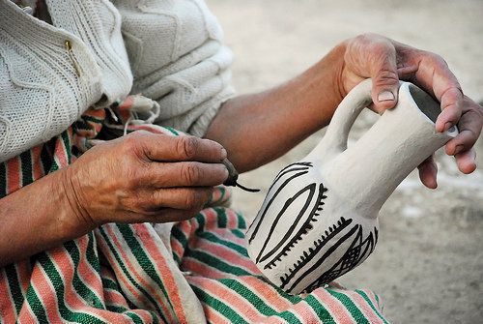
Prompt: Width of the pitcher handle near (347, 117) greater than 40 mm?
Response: No

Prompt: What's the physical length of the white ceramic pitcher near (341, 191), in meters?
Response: 0.204 m

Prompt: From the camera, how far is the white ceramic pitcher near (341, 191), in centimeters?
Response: 95.6 cm

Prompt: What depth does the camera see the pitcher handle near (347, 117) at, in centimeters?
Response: 96.8 cm

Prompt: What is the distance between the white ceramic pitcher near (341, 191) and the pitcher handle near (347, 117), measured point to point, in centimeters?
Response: 6.5 cm

